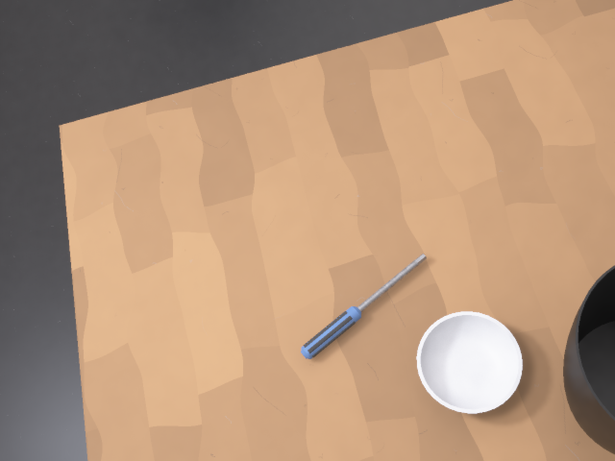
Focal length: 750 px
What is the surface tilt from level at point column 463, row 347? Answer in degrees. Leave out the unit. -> 1
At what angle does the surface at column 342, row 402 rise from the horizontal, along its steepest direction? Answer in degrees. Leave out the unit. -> 0
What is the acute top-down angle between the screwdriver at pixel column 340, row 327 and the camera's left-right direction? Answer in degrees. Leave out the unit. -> 38
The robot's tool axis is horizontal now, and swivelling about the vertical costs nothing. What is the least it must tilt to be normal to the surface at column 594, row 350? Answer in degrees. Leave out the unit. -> 90
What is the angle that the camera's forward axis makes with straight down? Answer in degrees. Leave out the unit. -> 26
